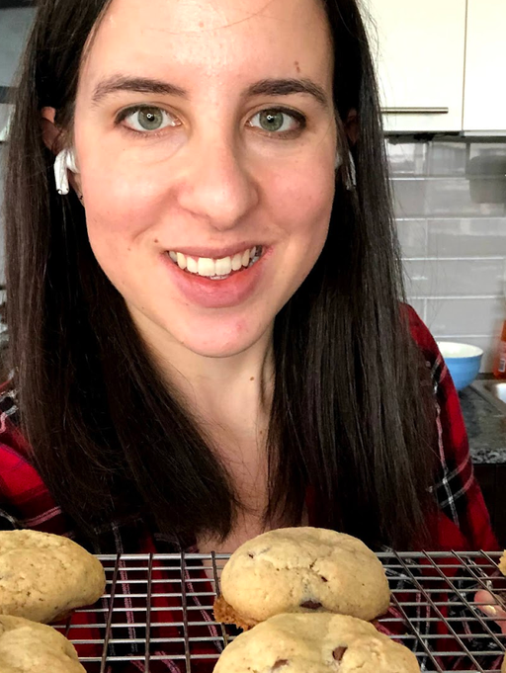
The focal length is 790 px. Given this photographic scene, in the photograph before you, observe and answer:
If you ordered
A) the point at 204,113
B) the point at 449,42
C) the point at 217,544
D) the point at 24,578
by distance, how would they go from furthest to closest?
1. the point at 449,42
2. the point at 217,544
3. the point at 204,113
4. the point at 24,578

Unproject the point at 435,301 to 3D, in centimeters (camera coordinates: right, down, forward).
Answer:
(62, -12, 264)

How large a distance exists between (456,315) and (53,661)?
7.33ft

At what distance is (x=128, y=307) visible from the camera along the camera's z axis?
1139 millimetres

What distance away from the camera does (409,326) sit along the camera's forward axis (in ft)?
4.38

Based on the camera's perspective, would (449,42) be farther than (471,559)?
Yes

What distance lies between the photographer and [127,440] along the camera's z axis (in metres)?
1.03

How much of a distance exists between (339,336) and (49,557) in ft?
1.93

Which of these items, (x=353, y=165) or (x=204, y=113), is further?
(x=353, y=165)

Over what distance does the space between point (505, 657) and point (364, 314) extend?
609 millimetres

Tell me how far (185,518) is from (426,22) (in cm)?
164

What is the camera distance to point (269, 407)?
3.97ft

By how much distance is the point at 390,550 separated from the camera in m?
0.83

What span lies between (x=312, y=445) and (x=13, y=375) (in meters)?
0.43

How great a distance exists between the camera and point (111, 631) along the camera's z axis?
71 cm

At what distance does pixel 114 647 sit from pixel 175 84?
591mm

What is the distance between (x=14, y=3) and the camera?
2090mm

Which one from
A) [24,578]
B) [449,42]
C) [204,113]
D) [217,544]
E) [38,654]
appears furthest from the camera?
[449,42]

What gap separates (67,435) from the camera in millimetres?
995

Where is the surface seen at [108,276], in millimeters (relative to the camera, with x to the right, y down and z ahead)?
(-188, -79, 1034)

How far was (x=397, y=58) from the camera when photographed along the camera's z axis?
2.12 meters

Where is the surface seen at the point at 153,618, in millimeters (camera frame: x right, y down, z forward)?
(-101, 287, 819)

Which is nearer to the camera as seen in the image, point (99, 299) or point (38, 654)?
point (38, 654)
